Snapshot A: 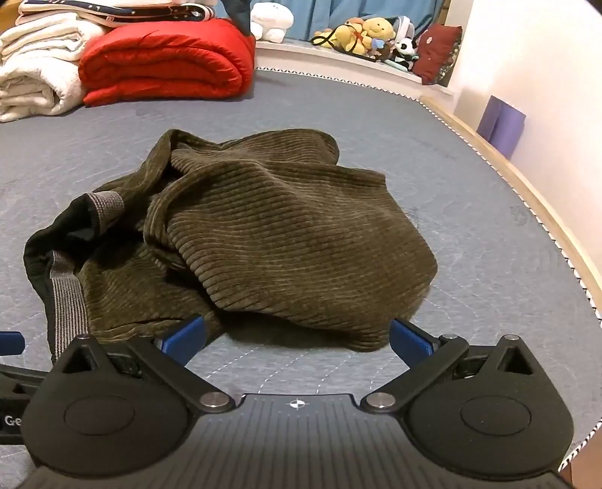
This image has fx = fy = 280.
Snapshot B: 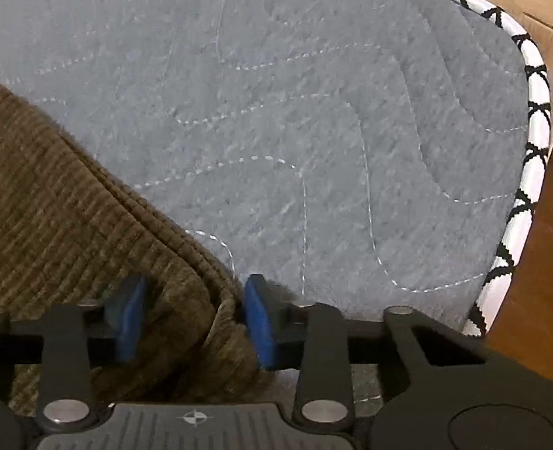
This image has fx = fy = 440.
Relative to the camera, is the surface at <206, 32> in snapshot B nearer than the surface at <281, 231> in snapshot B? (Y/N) N
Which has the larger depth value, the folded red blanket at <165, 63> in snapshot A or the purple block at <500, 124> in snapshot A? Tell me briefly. Looks like the purple block.
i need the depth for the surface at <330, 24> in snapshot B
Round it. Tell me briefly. I'd estimate 10 inches.
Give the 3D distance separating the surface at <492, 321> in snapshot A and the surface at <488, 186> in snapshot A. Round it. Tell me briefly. That's roughly 20 inches.
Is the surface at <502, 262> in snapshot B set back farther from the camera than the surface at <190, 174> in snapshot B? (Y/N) N
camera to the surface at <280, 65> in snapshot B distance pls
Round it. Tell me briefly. Maybe 10 inches.
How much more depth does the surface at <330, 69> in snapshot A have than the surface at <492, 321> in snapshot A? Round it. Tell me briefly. Depth difference is 35 inches.
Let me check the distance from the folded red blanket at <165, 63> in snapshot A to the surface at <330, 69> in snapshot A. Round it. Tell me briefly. That's roughly 34 inches.
